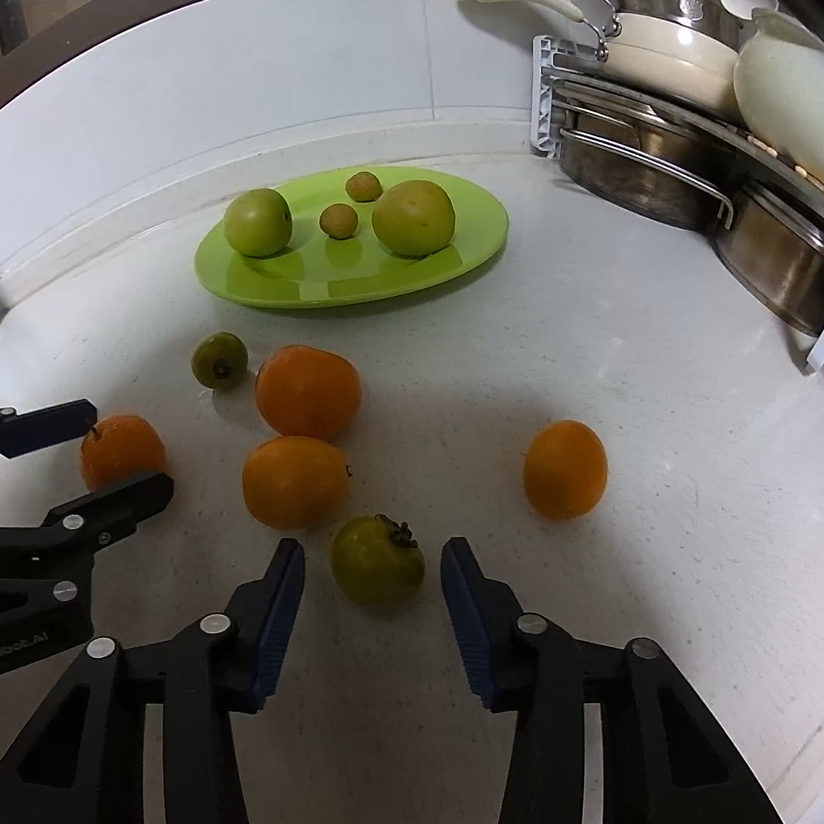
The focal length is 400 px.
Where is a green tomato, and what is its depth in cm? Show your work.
Pixel: (375, 554)
Opposite edges: (331, 565), (422, 555)
Span in pixels = sqrt((422 - 331)^2 + (565 - 555)^2) = 92 px
Real span ≈ 2.7 cm
Depth = focal length * real span / span in pixels = 400 * 2.7 / 92 = 11.7 cm
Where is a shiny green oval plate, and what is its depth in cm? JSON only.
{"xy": [318, 270], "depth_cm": 23.5}
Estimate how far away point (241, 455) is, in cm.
16.7
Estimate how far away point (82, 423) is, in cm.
15.5
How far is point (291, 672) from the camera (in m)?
0.12
